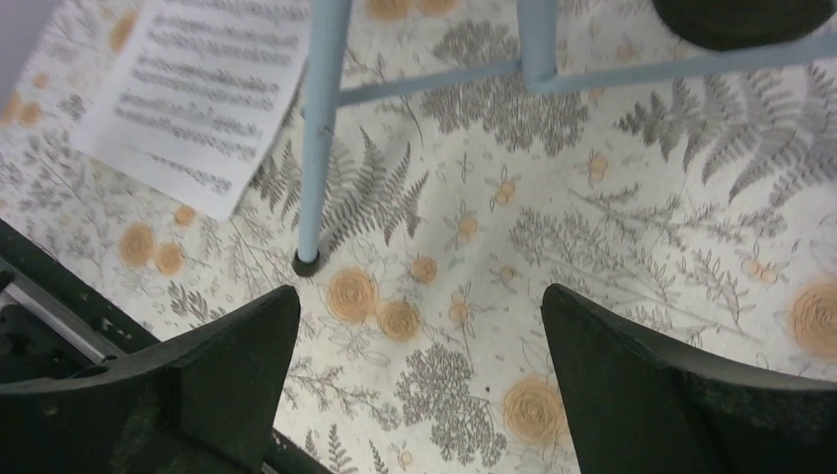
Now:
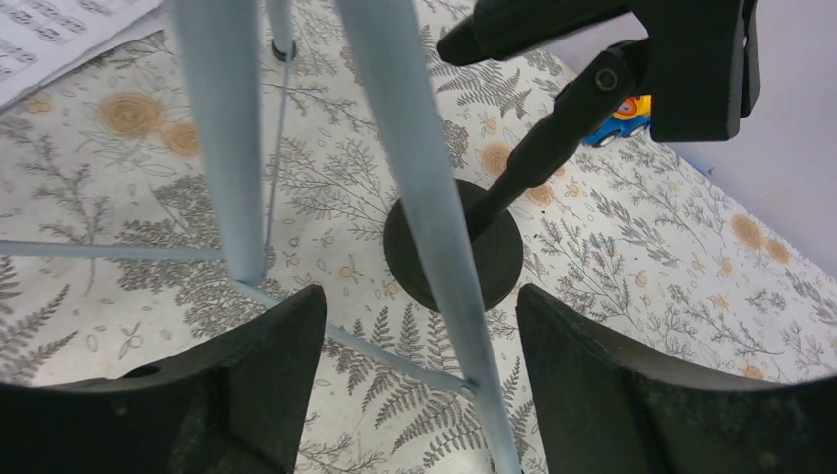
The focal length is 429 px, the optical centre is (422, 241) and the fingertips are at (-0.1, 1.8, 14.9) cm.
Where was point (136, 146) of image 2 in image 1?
[404, 24]
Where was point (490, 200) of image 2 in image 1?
out of view
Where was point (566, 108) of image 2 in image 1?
out of view
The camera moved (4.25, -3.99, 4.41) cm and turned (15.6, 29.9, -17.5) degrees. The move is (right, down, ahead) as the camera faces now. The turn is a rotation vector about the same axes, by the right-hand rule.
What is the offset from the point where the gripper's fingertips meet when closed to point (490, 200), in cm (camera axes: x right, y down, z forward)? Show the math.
Match in image 1: out of view, so can't triangulate
Estimated depth ≈ 26.2 cm
Right of the camera = (x - centre x) × depth / focal length = (490 - 422) × 26.2 / 429 = 4.2 cm
Down from the camera = (y - centre y) × depth / focal length = (200 - 241) × 26.2 / 429 = -2.5 cm
Offset = (right, down, depth) - fingertips = (4.2, -2.5, 26.2) - (-0.1, 1.8, 14.9) = (4.3, -4.3, 11.3) cm
Is that point where the fingertips would close? no
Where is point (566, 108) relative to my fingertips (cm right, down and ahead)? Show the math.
Match in image 1: out of view, so can't triangulate
Estimated depth ≈ 19.0 cm
Right of the camera = (x - centre x) × depth / focal length = (566 - 422) × 19.0 / 429 = 6.4 cm
Down from the camera = (y - centre y) × depth / focal length = (108 - 241) × 19.0 / 429 = -5.9 cm
Offset = (right, down, depth) - fingertips = (6.4, -5.9, 19.0) - (-0.1, 1.8, 14.9) = (6.5, -7.7, 4.1) cm
Is that point where the fingertips would close? no
